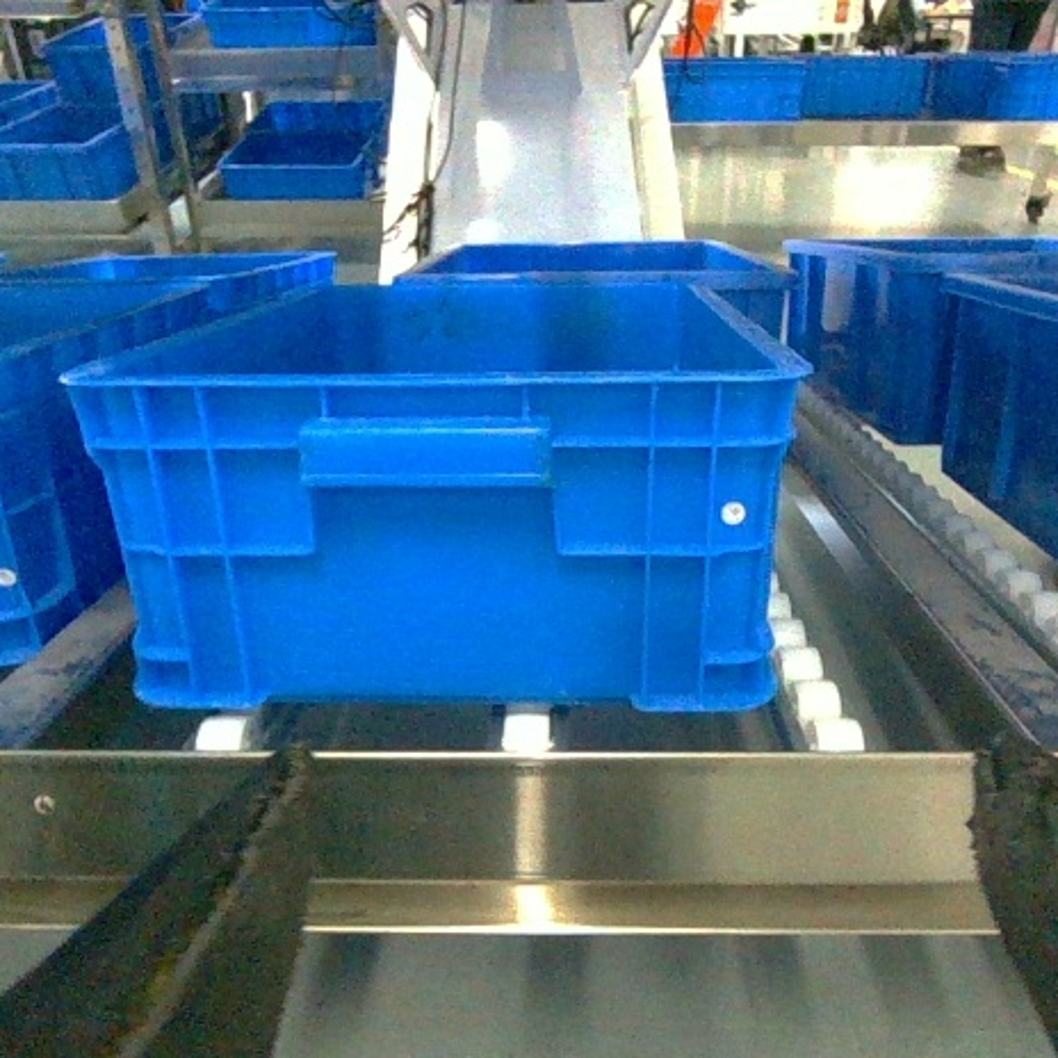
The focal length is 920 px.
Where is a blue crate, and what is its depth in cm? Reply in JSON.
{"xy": [407, 491], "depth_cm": 39.5}
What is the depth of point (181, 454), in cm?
39.1
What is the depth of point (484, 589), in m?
0.41
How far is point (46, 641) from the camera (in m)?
0.49
